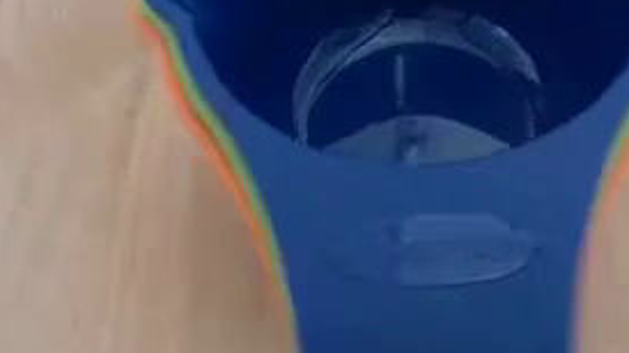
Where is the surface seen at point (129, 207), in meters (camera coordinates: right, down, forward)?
(-0.041, 0.007, 0.170)

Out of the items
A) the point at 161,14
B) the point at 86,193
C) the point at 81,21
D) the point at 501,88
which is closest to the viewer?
the point at 161,14

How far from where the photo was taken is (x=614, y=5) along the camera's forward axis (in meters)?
0.122

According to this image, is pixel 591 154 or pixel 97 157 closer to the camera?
pixel 591 154

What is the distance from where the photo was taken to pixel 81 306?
0.158m

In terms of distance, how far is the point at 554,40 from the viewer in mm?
139

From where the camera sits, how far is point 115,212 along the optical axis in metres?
0.170

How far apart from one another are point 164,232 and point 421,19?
71 mm

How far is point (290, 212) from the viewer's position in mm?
96

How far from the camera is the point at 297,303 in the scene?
0.091 metres

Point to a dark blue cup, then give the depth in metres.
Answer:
[412, 51], 0.155 metres

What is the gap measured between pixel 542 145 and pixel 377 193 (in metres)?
0.022

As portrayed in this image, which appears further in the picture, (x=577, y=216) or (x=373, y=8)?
(x=373, y=8)

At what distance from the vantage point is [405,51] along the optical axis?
15.5 cm

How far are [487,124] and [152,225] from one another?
0.076 metres

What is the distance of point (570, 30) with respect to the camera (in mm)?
135

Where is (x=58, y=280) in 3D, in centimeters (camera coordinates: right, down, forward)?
(-5.5, 2.3, 16.2)

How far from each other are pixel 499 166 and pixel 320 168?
0.023 m
